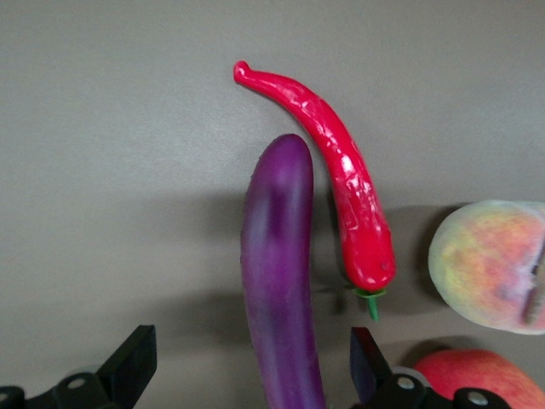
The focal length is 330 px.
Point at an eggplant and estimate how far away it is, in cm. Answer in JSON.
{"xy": [275, 238], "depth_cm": 17.0}
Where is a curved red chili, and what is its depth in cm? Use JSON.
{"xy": [366, 238], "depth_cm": 19.6}
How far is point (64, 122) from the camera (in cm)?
20.0
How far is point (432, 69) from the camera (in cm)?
21.1
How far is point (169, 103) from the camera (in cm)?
20.3
